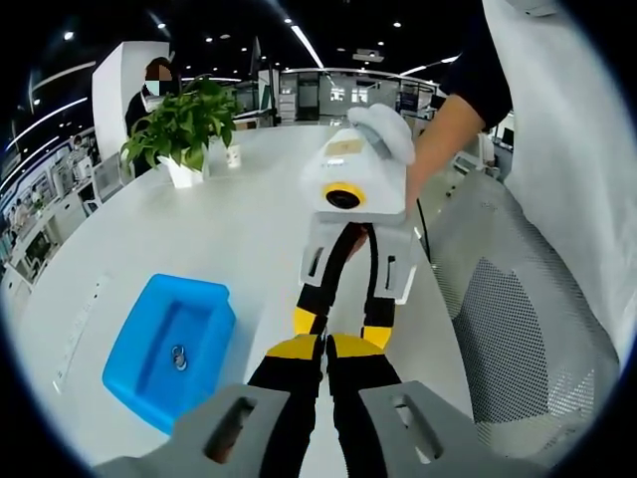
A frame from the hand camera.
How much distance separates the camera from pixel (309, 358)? 8.4 cm
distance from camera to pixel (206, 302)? 21.4 cm
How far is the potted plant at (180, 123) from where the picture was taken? 37.1 cm
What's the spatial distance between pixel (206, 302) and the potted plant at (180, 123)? 44.6 cm
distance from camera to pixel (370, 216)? 15.7 cm
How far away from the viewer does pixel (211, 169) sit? 67.4 cm
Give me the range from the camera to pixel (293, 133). 119.7 cm
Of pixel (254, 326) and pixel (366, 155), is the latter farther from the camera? nope
